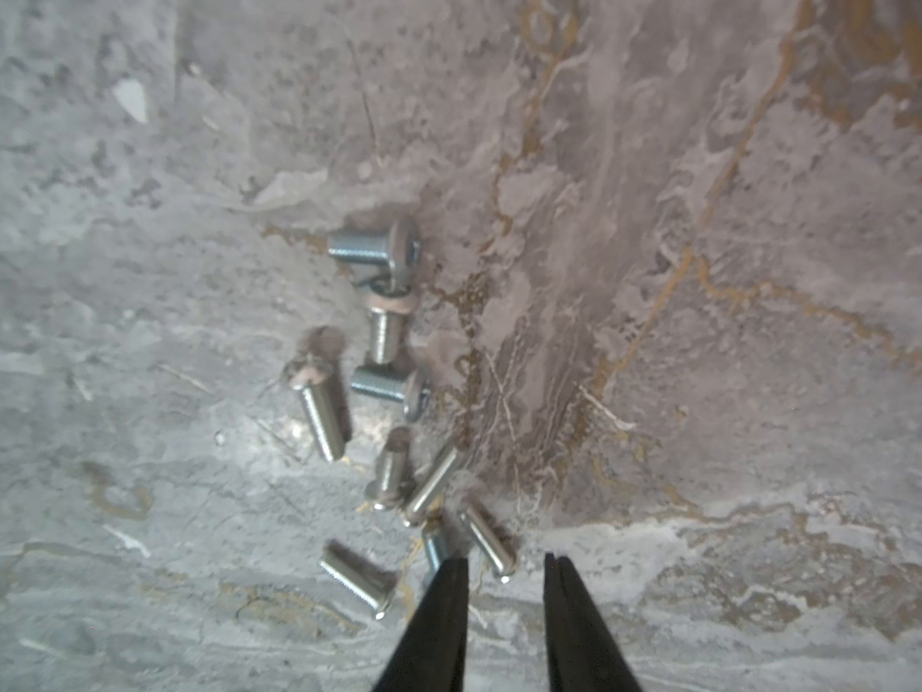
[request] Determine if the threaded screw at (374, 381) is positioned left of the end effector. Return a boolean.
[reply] true
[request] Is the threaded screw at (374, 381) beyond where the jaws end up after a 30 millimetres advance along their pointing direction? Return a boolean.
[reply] false
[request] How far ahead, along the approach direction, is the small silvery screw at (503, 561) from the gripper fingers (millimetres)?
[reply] 12 millimetres
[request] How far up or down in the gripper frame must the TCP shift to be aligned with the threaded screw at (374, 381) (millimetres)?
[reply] 42 millimetres up
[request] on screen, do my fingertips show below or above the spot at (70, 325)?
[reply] below
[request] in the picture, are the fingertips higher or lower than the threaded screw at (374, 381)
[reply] lower
